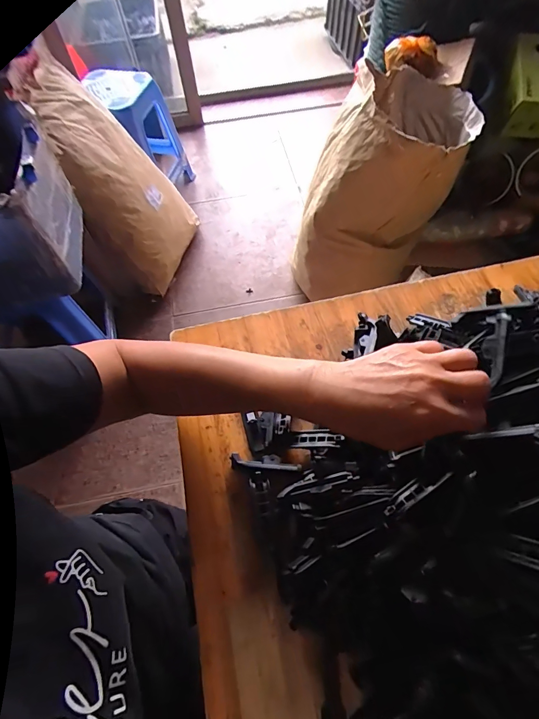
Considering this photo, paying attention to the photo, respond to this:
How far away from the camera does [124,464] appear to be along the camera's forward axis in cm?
112.5

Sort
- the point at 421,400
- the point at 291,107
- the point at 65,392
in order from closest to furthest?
1. the point at 421,400
2. the point at 65,392
3. the point at 291,107

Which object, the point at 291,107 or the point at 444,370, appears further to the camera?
the point at 291,107

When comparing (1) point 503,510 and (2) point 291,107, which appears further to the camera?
(2) point 291,107

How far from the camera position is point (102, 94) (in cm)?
124.5

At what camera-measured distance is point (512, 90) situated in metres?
1.062

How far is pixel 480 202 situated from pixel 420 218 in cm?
46.9

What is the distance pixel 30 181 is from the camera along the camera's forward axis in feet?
2.252

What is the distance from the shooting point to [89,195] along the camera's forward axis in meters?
1.061

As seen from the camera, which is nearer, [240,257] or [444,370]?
[444,370]

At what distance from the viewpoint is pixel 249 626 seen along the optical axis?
0.313 meters

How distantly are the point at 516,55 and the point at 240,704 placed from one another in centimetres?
157.4

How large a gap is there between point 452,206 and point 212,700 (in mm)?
1479

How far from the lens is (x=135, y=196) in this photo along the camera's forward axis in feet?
3.613

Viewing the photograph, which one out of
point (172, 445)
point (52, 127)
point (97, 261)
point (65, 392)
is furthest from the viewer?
point (97, 261)

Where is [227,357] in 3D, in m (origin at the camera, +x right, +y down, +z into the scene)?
(-0.036, -0.002, 0.324)

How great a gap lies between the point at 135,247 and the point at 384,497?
3.716 feet

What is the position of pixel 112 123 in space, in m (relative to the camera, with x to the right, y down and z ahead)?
(-0.424, -0.640, 1.021)

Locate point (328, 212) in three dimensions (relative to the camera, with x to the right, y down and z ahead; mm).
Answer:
(154, -388, 993)

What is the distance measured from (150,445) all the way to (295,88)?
1.877 m

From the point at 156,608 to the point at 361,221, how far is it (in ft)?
3.026

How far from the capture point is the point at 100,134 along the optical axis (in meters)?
1.013

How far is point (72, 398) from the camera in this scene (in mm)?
279
